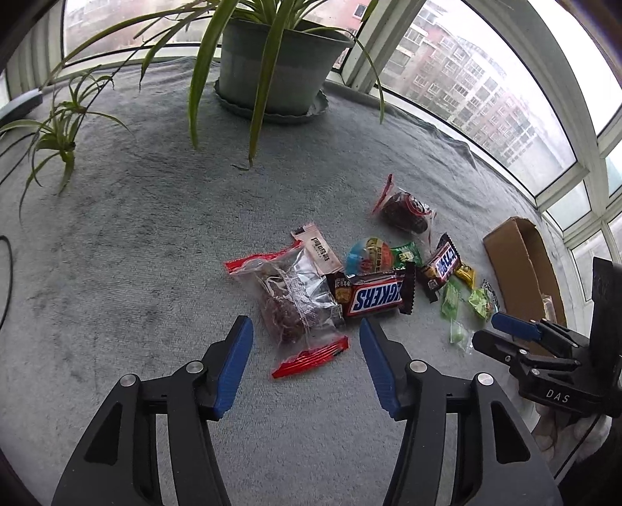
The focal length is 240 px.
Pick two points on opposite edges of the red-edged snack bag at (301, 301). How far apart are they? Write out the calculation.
Physical size ≈ 4.3 cm
Edges: (263, 318), (329, 289)
Apparent size = sqrt((329 - 263)^2 + (318 - 289)^2) = 72 px
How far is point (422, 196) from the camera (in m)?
0.270
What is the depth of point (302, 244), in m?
0.177
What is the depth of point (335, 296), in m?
0.152
